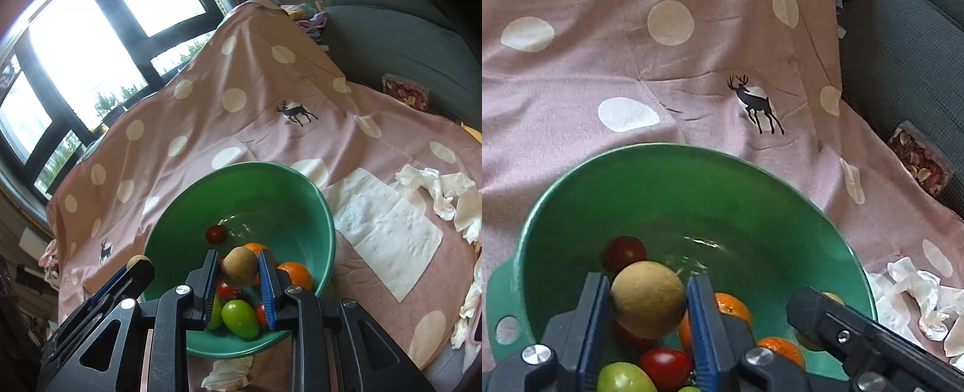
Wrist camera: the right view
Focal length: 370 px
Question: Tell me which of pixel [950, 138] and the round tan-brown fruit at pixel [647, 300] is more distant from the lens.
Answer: pixel [950, 138]

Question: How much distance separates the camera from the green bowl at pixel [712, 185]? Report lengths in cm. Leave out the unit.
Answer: 27.1

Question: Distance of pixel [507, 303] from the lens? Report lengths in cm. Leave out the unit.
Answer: 13.0

